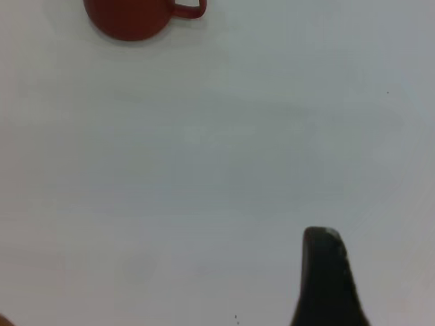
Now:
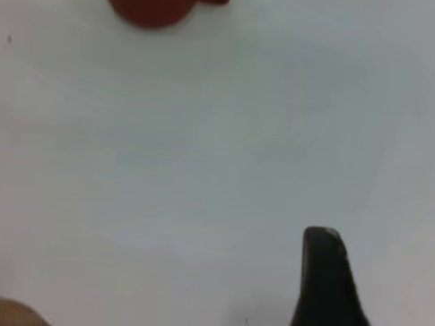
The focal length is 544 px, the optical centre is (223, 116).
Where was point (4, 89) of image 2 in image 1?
out of view
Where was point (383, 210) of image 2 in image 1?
[372, 202]
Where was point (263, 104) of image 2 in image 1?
[243, 106]
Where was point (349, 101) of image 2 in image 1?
[328, 101]
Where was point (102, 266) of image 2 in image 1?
[79, 268]
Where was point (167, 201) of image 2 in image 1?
[148, 200]
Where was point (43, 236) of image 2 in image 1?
[15, 240]
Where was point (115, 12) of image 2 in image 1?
[93, 29]
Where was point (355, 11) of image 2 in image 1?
[326, 23]
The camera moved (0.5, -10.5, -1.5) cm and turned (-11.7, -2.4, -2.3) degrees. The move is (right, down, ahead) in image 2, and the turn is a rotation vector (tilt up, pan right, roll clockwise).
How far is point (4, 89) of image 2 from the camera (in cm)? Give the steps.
In image 1: out of view, so can't triangulate
Estimated depth ≈ 52.8 cm
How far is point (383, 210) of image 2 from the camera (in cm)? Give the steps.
In image 1: (372, 202)
Lens distortion: small
Without the rotation = (372, 202) rotated by (11.7, 2.4, 2.3) degrees = (393, 97)
Parallax in y = 97 - 210 = -113 px
Pixels from centre = 97 - 116 = -19 px
Depth = (focal length × move down - pixels from centre × move ahead) / parallax = (544 × (-10.5) - (-19) × (-1.5)) / (-113) = (-5712 - 28.5) / (-113) = -5740.5 / (-113) = 50.8 cm
